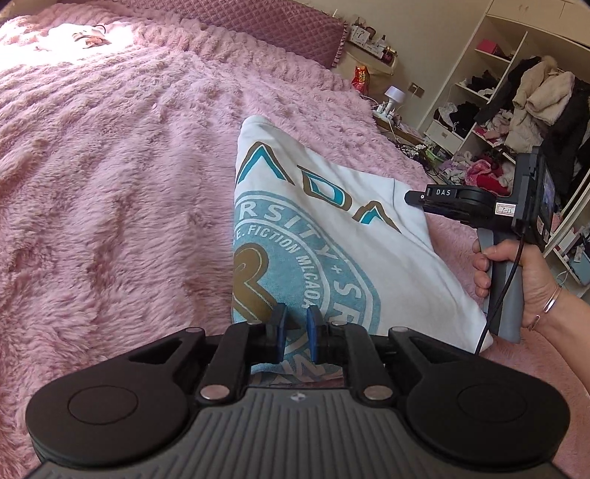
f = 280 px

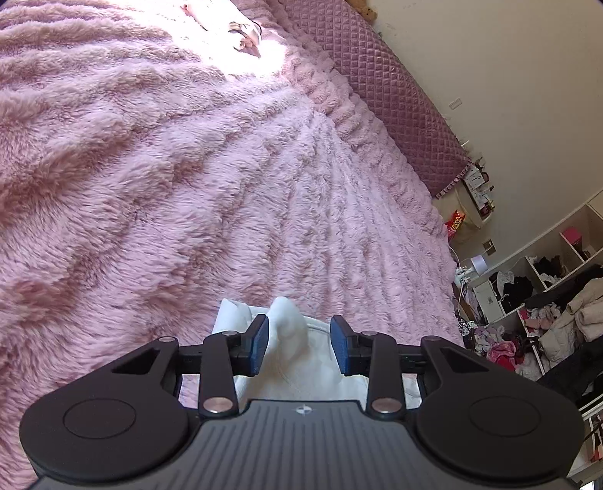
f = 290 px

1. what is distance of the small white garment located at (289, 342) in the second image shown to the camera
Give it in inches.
9.0 inches
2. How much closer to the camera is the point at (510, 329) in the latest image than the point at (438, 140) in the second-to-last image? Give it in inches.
12.4 inches
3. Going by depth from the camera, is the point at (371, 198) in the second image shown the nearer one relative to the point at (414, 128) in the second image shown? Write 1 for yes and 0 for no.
1
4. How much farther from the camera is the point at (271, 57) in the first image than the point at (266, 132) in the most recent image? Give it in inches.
27.9 inches
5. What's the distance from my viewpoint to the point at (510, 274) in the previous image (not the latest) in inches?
8.2 inches
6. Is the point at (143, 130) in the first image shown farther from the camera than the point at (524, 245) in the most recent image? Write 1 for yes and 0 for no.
0
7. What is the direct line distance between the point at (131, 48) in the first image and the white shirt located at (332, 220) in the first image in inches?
45.1 inches
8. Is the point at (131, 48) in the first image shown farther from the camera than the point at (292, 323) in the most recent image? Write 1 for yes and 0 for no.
1
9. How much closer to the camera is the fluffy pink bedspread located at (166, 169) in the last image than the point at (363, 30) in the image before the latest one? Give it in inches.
50.8 inches
